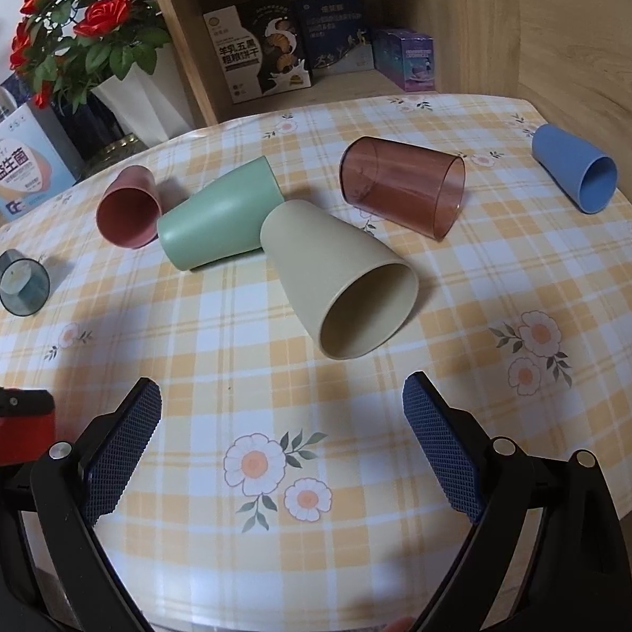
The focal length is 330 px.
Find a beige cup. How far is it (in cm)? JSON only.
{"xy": [330, 288], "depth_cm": 16.2}
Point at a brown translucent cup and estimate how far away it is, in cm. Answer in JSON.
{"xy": [409, 185], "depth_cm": 22.1}
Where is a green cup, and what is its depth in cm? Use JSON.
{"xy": [218, 224], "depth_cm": 24.6}
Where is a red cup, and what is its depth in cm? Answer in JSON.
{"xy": [129, 209], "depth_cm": 33.7}
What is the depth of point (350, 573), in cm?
12.5
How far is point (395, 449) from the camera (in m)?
0.16
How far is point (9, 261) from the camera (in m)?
0.28
